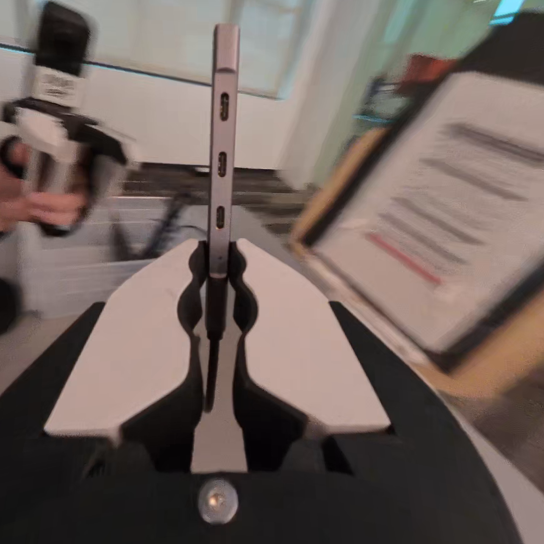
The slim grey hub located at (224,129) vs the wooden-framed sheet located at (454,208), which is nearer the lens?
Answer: The slim grey hub.
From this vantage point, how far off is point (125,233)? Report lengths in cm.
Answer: 64cm.
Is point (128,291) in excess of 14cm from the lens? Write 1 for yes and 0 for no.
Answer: 0
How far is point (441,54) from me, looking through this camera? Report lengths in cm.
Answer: 445cm.
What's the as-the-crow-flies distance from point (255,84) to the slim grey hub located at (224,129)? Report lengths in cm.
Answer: 356cm.
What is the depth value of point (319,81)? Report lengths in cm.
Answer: 334cm.
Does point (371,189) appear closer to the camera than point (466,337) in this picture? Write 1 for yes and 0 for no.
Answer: 0
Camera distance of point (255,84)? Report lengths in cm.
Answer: 321cm.
